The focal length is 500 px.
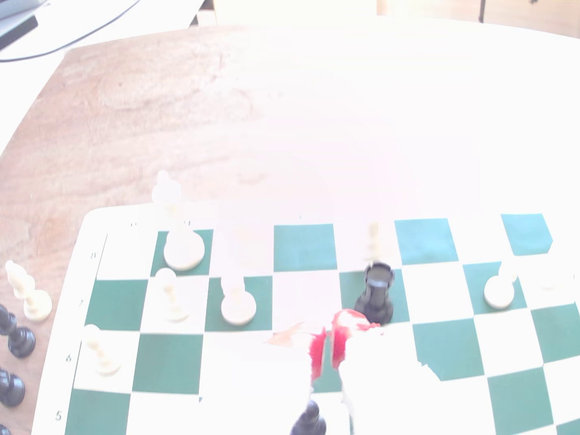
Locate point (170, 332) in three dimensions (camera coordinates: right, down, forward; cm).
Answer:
(-6.5, 6.2, 25.9)

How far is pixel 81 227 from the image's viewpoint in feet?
1.046

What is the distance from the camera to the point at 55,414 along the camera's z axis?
0.221m

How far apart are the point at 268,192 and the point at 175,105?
141 millimetres

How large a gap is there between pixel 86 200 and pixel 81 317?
10.3 cm

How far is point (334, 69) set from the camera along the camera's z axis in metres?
0.437

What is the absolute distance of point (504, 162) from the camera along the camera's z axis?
342 millimetres

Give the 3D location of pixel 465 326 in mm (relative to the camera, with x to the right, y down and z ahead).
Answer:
(97, 60, 253)

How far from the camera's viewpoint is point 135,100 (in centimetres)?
42.1

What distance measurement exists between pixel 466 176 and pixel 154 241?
217 millimetres

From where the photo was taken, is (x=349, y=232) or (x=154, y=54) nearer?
(x=349, y=232)

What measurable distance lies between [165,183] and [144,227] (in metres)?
0.059

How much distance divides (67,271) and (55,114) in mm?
207

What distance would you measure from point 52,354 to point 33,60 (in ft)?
1.483

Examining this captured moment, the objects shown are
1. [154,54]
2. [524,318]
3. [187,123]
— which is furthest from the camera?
[154,54]

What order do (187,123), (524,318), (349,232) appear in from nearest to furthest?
(524,318) < (349,232) < (187,123)

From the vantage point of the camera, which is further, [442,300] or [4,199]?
[4,199]

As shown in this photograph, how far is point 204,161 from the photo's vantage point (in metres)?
0.356

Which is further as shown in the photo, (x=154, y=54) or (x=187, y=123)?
(x=154, y=54)

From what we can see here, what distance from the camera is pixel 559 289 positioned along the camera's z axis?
263 mm

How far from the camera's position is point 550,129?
371 mm

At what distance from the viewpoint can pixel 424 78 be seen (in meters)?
0.423

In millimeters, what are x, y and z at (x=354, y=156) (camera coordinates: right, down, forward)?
(46, -43, 351)
